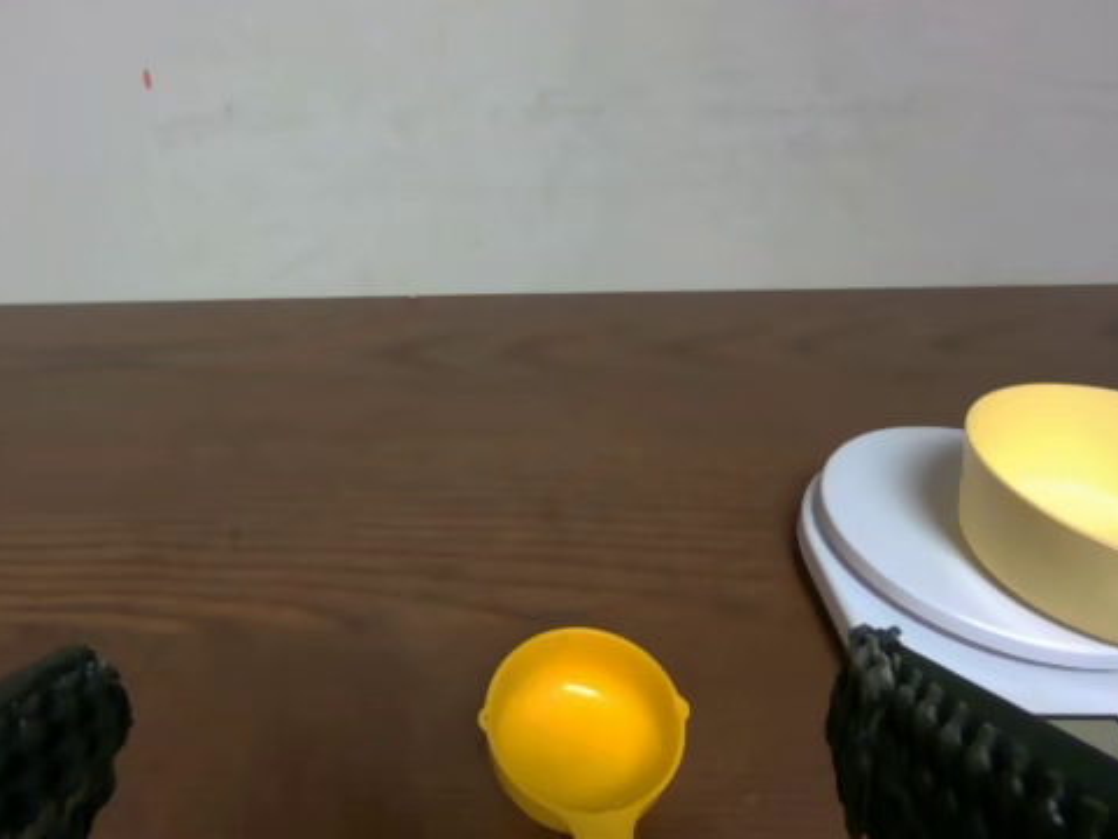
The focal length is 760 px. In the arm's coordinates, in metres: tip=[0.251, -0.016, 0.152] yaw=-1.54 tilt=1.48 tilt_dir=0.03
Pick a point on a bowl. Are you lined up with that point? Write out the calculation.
Bowl: pixel (1105, 513)
Going straight down, the gripper lands: below the image
Offset right in the image: about 0.256 m
Offset up in the image: about 0.176 m
Image right, in the arm's axes = (cos(yaw), sin(yaw)) = (cos(-1.54), sin(-1.54)) = (0.031, -1.000)
Image up, in the arm's axes = (-sin(yaw), cos(yaw)) = (1.000, 0.031)
Move = offset right * image right + offset up * image up = 0.256 * (0.031, -1.000) + 0.176 * (1.000, 0.031) = (0.184, -0.251) m
Goal = tip + move = (0.251, -0.016) + (0.184, -0.251) = (0.435, -0.267) m
Length of the move = sqrt(0.184^2 + (-0.251)^2) = 0.311 m
Lined up (within 0.02 m)? 0.311 >= 0.02, so no
